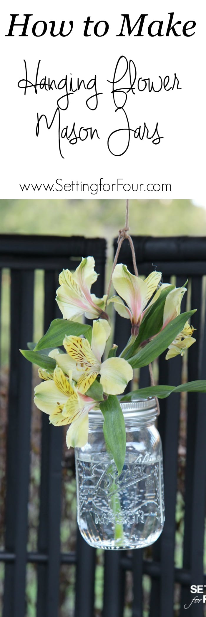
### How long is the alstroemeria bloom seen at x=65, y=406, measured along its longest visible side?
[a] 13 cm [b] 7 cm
b

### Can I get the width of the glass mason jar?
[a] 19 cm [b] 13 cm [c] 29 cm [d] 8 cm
d

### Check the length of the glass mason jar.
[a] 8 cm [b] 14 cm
b

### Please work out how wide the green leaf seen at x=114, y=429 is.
2 cm

